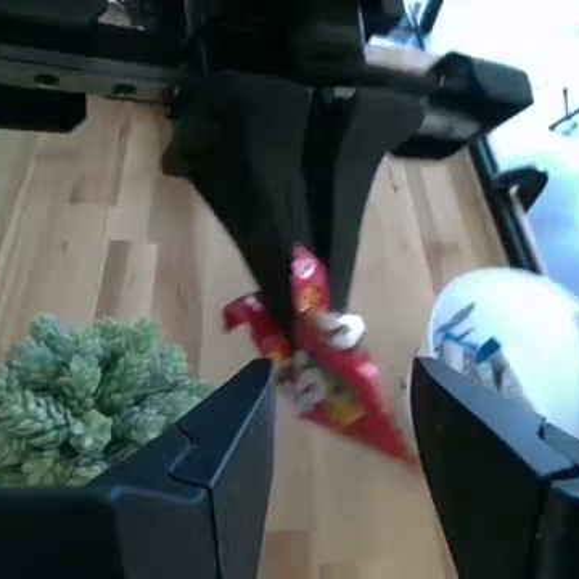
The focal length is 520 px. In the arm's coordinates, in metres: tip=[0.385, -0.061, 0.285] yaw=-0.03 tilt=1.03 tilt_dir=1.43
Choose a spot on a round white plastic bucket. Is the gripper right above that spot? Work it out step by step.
Round white plastic bucket: pixel (566, 362)
Where the gripper would land: below the image
Gap right in the image ≈ 0.237 m
Gap up in the image ≈ 0.148 m
Image right, in the arm's axes = (cos(yaw), sin(yaw)) = (cos(-0.03), sin(-0.03)) = (1.000, -0.030)
Image up, in the arm's axes = (-sin(yaw), cos(yaw)) = (0.030, 1.000)
Move = gap right * image right + gap up * image up = 0.237 * (1.000, -0.030) + 0.148 * (0.030, 1.000) = (0.241, 0.141) m
Goal = tip + move = (0.385, -0.061) + (0.241, 0.141) = (0.626, 0.080) m
Length of the move = sqrt(0.241^2 + 0.141^2) = 0.279 m
Lined up (within 0.02 m)? 0.279 >= 0.02, so no
